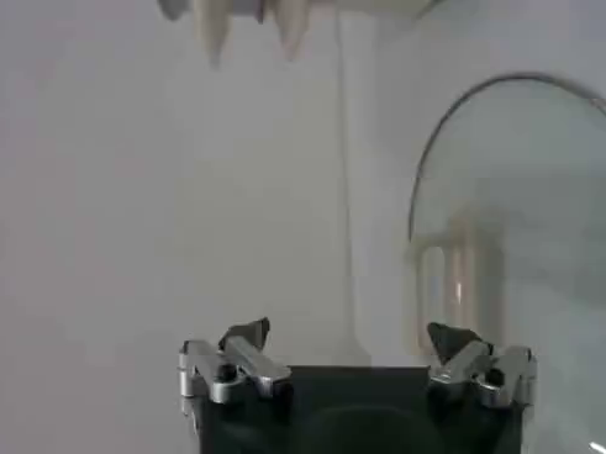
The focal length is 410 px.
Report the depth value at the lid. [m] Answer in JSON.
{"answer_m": 0.228}

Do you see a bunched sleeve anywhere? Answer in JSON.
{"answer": false}

